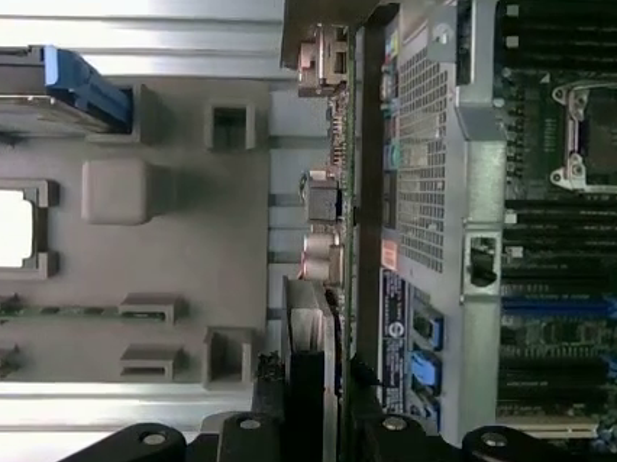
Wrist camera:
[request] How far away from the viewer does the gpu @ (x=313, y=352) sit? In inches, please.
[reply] Estimated at 5.3 inches.
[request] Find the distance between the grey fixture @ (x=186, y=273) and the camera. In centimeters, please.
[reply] Estimated at 38.9 centimeters.
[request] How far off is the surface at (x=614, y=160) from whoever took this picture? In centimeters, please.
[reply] The depth is 39.1 centimeters.
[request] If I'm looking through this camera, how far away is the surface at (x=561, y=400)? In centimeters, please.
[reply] Approximately 40.1 centimeters.
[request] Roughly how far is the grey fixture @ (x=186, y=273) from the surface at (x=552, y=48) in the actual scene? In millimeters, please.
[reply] 290 millimeters
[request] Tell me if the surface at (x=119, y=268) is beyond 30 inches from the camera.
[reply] No.
